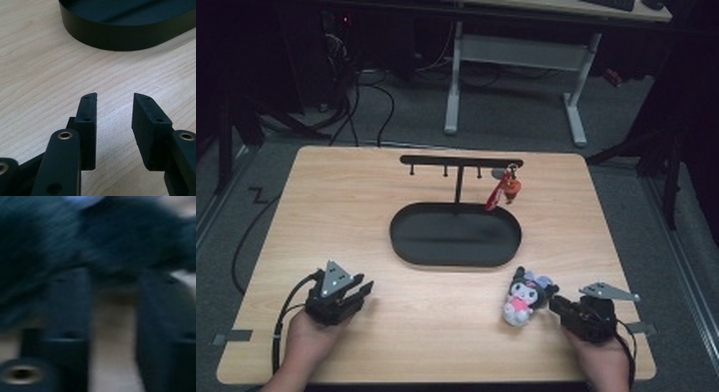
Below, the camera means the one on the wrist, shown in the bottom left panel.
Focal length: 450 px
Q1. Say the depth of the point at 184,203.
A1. around 0.156 m

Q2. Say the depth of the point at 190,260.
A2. around 0.109 m

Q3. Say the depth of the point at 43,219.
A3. around 0.096 m

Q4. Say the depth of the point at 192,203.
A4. around 0.155 m

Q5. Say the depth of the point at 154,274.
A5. around 0.099 m

